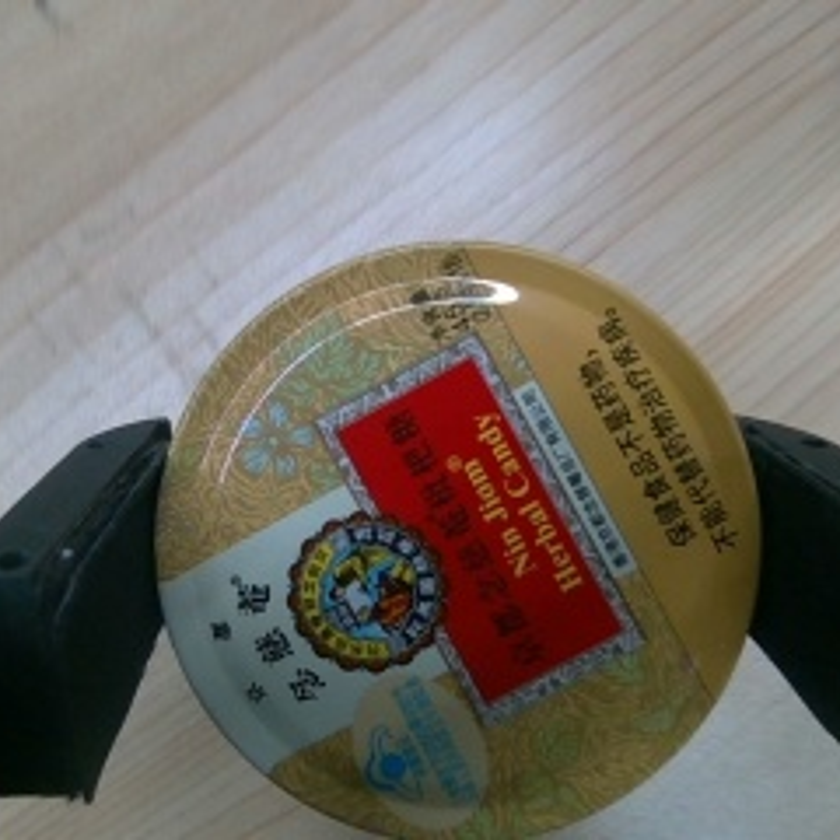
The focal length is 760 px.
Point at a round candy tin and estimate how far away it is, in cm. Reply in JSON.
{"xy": [456, 526], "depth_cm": 8.2}
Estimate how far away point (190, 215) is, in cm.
15.7
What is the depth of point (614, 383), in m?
0.081
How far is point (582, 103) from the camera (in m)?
0.157
